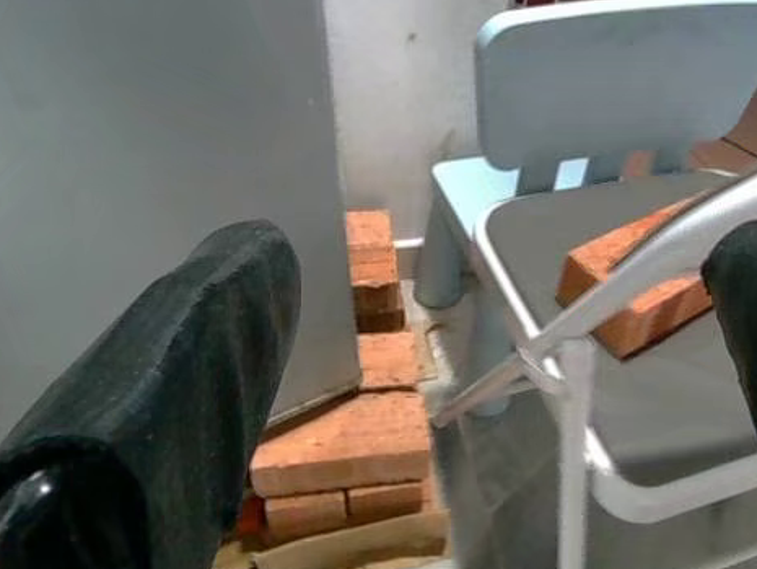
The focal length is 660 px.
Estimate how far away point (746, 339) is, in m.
0.091
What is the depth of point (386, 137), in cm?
106.9
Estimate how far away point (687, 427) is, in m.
0.528
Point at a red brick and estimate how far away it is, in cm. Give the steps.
Pixel: (370, 441)
Endpoints: (334, 407), (344, 488)
Apparent size = sqrt((344 - 334)^2 + (488 - 407)^2) = 82 px
True size ≈ 9.3 cm
Depth = focal length * true size / apparent size = 660 * 9.3 / 82 = 74.9 cm
